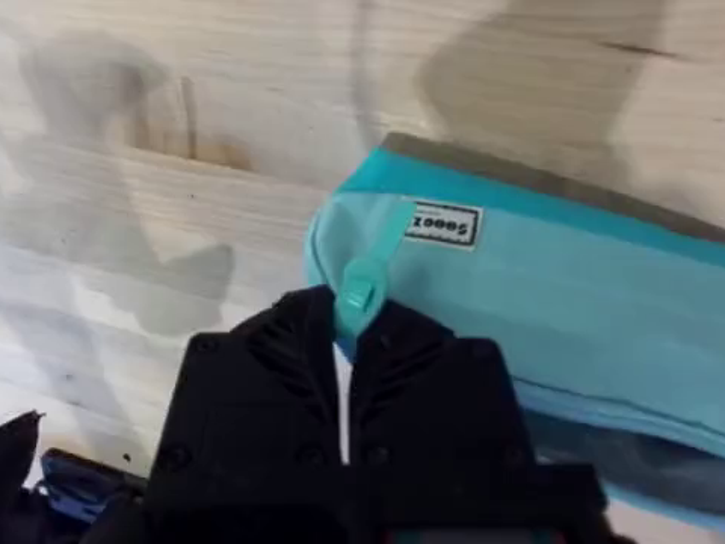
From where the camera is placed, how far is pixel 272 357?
16.3cm

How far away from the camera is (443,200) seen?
0.218 meters

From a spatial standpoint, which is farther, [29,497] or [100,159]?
[29,497]

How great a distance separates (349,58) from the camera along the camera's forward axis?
26.4 centimetres

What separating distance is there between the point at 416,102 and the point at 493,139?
4.1 centimetres

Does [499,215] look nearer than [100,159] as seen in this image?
Yes

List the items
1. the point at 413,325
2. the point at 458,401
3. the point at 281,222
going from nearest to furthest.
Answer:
the point at 458,401
the point at 413,325
the point at 281,222

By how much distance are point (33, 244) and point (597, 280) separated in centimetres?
35.3

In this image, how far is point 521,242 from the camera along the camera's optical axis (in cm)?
21.3

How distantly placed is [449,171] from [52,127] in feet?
0.812

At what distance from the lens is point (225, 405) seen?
14.3 centimetres

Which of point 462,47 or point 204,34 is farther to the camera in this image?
point 204,34

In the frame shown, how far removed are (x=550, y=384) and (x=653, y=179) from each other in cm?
11.5

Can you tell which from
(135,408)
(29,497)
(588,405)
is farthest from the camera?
(29,497)

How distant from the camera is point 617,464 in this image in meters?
0.209

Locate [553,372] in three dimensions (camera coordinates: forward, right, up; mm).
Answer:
(209, 71, -37)

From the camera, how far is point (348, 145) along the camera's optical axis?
0.932 ft

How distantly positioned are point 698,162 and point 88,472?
1.595ft

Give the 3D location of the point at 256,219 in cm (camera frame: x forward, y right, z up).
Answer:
(31.8, -6.2, 3.0)

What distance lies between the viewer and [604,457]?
0.686ft

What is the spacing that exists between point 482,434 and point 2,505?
187 millimetres

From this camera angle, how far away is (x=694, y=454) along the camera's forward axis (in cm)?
21.0

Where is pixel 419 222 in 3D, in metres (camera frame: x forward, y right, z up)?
(0.215, 0.022, 0.019)
